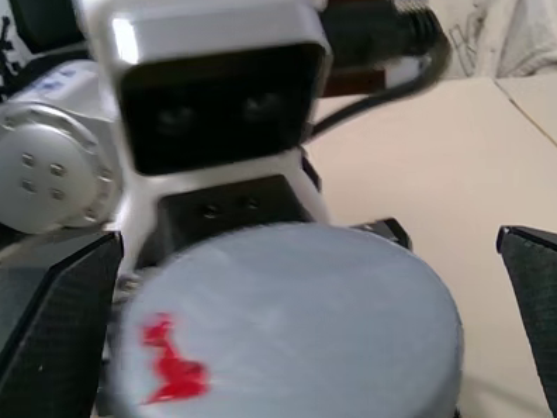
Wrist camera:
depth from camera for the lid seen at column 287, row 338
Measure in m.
I'd estimate 0.070 metres.
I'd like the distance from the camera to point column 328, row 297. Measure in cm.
7.6 centimetres or so.
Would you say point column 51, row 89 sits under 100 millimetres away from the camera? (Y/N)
N
